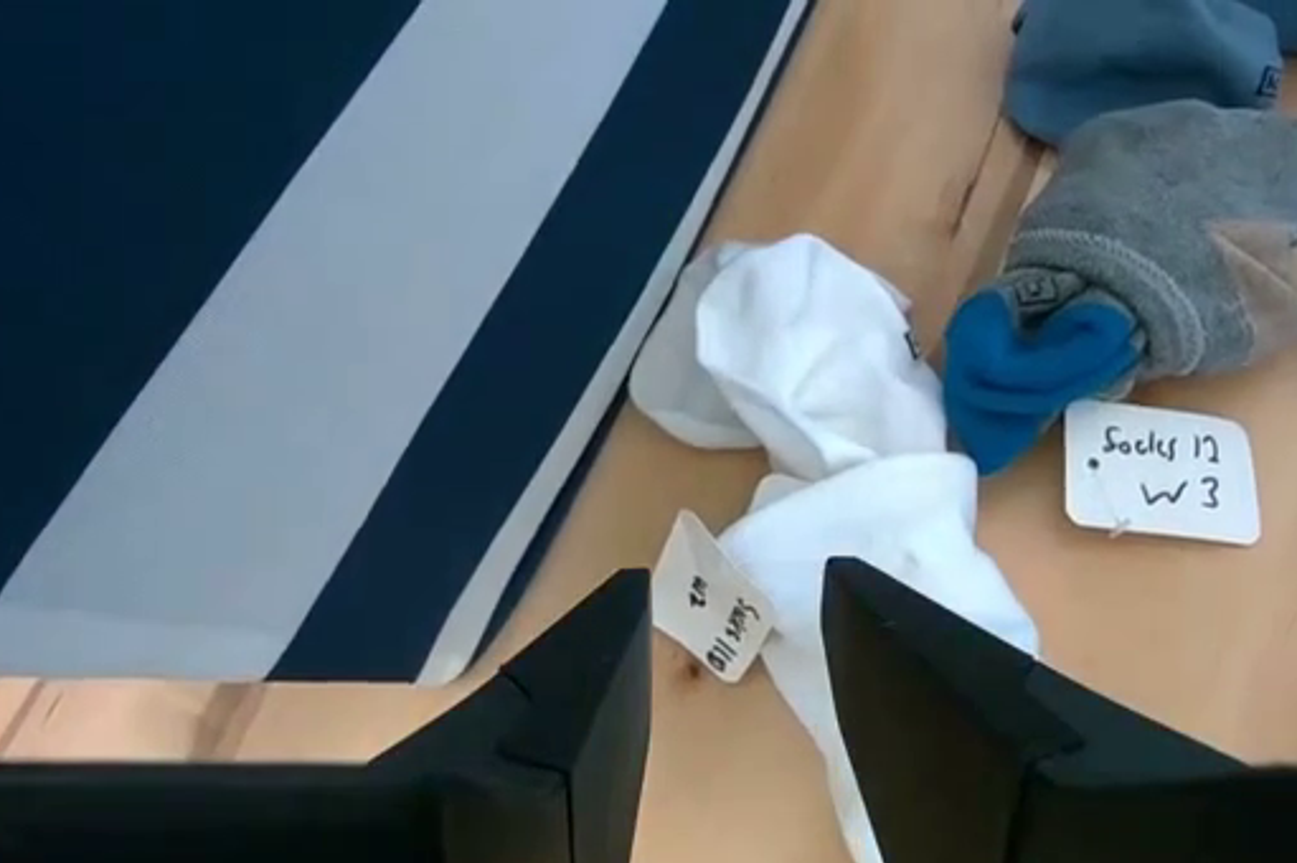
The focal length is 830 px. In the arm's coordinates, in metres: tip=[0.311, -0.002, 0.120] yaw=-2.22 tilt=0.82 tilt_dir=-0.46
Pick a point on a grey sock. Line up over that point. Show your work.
Grey sock: pixel (1112, 54)
Going straight down, the gripper lands at: (797, 738)
Gap right in the image: about 0.115 m
Gap up in the image: about 0.194 m
Image right, in the arm's axes = (cos(yaw), sin(yaw)) = (cos(-2.22), sin(-2.22)) = (-0.605, -0.797)
Image up, in the arm's axes = (-sin(yaw), cos(yaw)) = (0.797, -0.605)
Move = gap right * image right + gap up * image up = 0.115 * (-0.605, -0.797) + 0.194 * (0.797, -0.605) = (0.085, -0.209) m
Goal = tip + move = (0.311, -0.002) + (0.085, -0.209) = (0.396, -0.211) m
Distance to move = sqrt(0.085^2 + (-0.209)^2) = 0.226 m
Already lined up (within 0.02 m)? 0.226 >= 0.02, so no
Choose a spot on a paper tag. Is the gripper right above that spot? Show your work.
Paper tag: pixel (1156, 460)
Going straight down, the gripper lands at: (797, 738)
Gap right in the image: about 0.104 m
Gap up in the image: about 0.068 m
Image right, in the arm's axes = (cos(yaw), sin(yaw)) = (cos(-2.22), sin(-2.22)) = (-0.605, -0.797)
Image up, in the arm's axes = (-sin(yaw), cos(yaw)) = (0.797, -0.605)
Move = gap right * image right + gap up * image up = 0.104 * (-0.605, -0.797) + 0.068 * (0.797, -0.605) = (-0.009, -0.124) m
Goal = tip + move = (0.311, -0.002) + (-0.009, -0.124) = (0.302, -0.126) m
Distance to move = sqrt((-0.009)^2 + (-0.124)^2) = 0.124 m
Lined up (within 0.02 m)? 0.124 >= 0.02, so no
